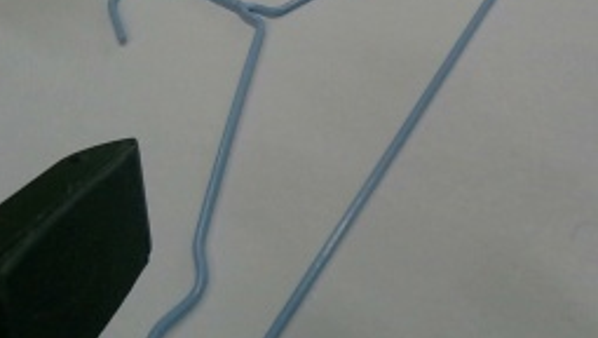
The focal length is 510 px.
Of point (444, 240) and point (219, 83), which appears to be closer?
point (444, 240)

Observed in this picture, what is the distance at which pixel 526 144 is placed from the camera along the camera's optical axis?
0.223m

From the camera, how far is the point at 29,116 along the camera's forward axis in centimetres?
27.5

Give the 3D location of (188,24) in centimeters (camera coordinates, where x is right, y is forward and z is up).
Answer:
(-6.2, 29.0, 8.2)

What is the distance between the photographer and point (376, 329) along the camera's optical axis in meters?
0.198

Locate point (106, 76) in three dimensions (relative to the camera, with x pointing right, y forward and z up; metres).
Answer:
(-0.102, 0.280, 0.050)

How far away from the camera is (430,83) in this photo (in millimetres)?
246

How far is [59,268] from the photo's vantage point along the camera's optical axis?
7.0 centimetres

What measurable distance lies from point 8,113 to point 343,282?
0.646ft

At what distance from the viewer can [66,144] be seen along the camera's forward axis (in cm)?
26.3

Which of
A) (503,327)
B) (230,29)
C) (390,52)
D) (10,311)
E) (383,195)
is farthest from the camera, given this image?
(230,29)

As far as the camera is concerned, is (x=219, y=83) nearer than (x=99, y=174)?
No

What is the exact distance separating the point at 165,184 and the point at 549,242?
171mm

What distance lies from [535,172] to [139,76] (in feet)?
0.671

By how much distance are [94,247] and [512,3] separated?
25.6cm

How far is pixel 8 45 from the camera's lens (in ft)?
0.991

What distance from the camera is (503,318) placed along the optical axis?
0.629ft
